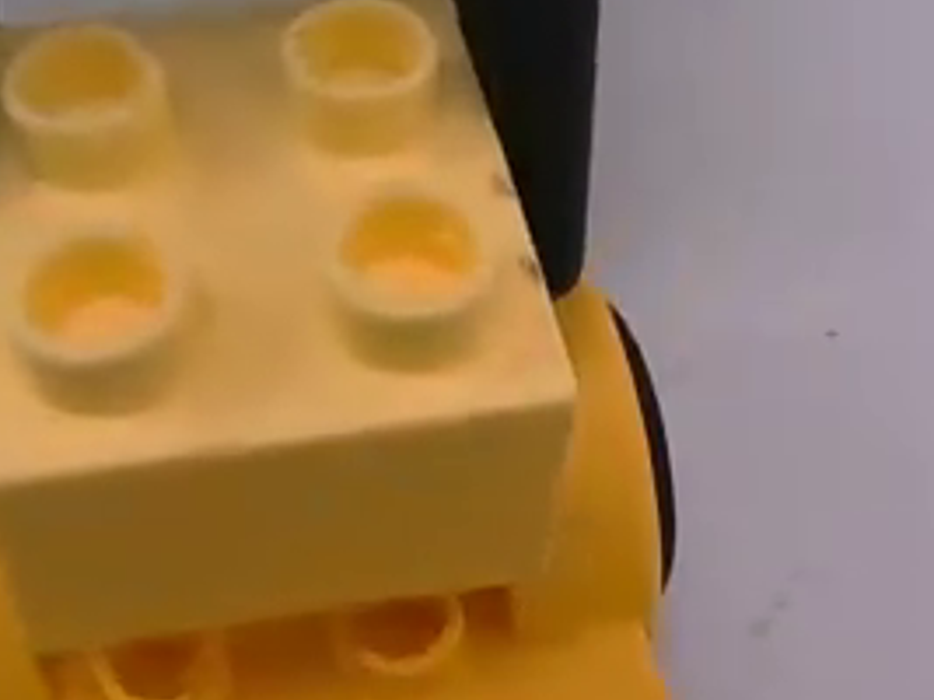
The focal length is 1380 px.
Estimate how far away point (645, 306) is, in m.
0.141
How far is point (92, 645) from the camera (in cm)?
8.0
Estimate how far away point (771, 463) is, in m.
0.129
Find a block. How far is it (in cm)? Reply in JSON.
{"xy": [267, 383], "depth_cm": 7.1}
